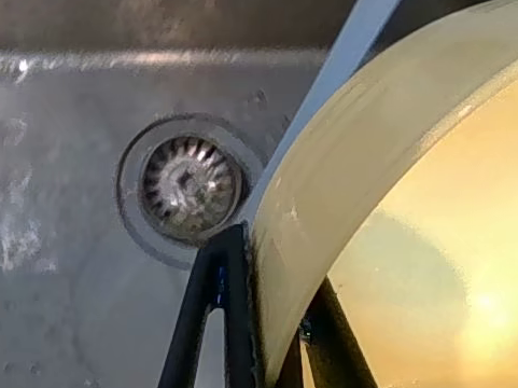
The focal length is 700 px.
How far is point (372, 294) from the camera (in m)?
0.16
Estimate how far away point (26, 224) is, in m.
0.46
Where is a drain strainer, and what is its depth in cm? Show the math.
Location: (191, 163)
Edge pixels: (132, 233), (230, 131)
Size in the image = sqrt((230 - 132)**2 + (233 - 131)**2) = 141 px
Actual size ~ 10.3 cm
Depth = focal length * actual size / size in the image = 700 * 10.3 / 141 = 51.1 cm
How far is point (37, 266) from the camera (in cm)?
45.7
